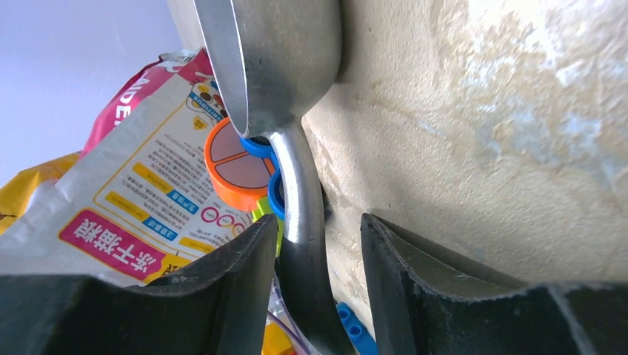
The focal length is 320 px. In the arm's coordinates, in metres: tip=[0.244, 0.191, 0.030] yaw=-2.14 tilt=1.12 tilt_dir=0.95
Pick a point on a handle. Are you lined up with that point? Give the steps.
Handle: pixel (300, 214)
Spot straight below the gripper: (363, 219)
Offset right in the image ≈ 0.009 m (measured parallel to the ground, though from here the point appears left of the landing spot)
Offset up in the image ≈ 0.031 m
Image right, in the arm's axes = (cos(yaw), sin(yaw)) = (cos(-2.14), sin(-2.14)) = (-0.539, -0.842)
Image up, in the arm's axes = (-sin(yaw), cos(yaw)) = (0.842, -0.539)
Move = offset right × image right + offset up × image up = 0.009 × (-0.539, -0.842) + 0.031 × (0.842, -0.539) = (0.021, -0.024) m
Goal = tip + move = (0.244, 0.191) + (0.021, -0.024) = (0.265, 0.167) m
Distance to move = √(0.021² + (-0.024)²) = 0.032 m
Lined up (within 0.02 m)? 0.032 ≥ 0.02, so no
